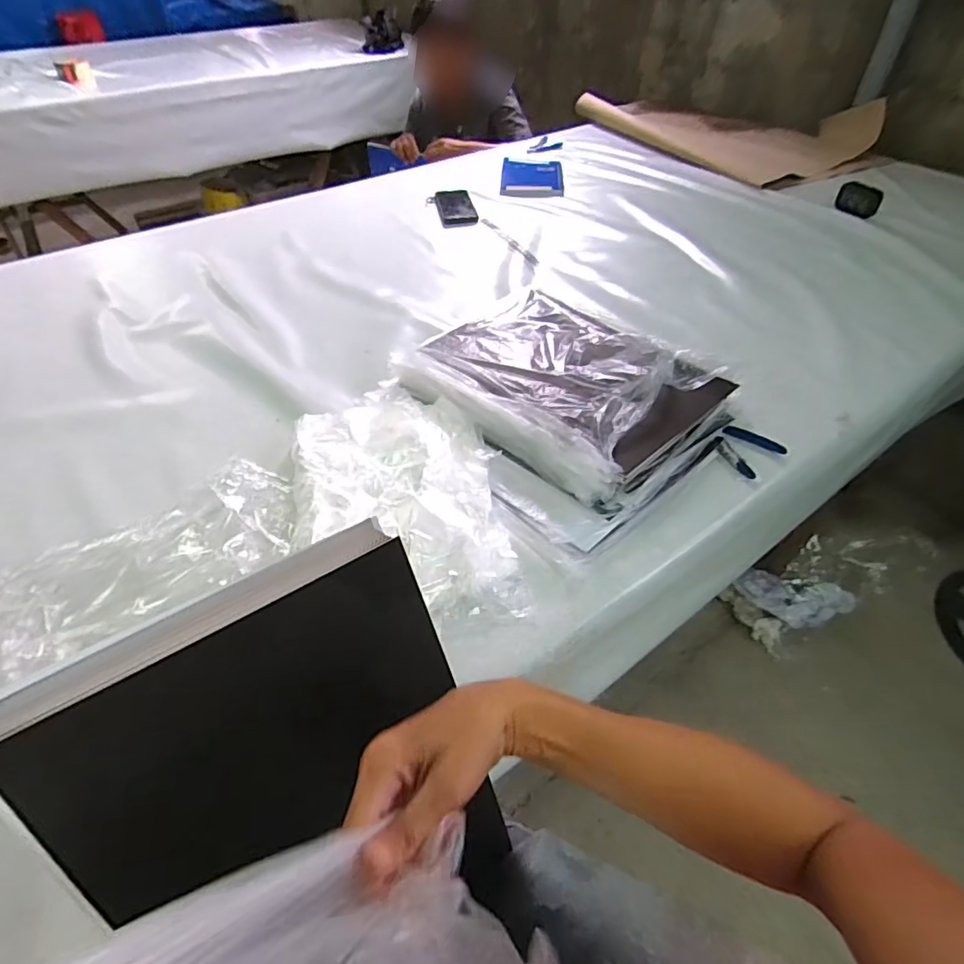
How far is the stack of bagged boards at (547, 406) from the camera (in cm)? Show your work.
Opposite edges: (452, 329), (623, 528)
Physical size ≈ 35.3 cm
Apparent size = √((623 - 452)² + (528 - 329)²) = 262 px
Focal length ≈ 560 px
Distance = focal length · physical size / apparent size = 560 · 35.3 / 262 = 75.5 cm
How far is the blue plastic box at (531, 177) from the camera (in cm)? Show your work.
Opposite edges: (500, 177), (563, 181)
Physical size ≈ 16.1 cm
Apparent size = √((563 - 500)² + (181 - 177)²) = 63 px
Distance = focal length · physical size / apparent size = 560 · 16.1 / 63 = 143.1 cm
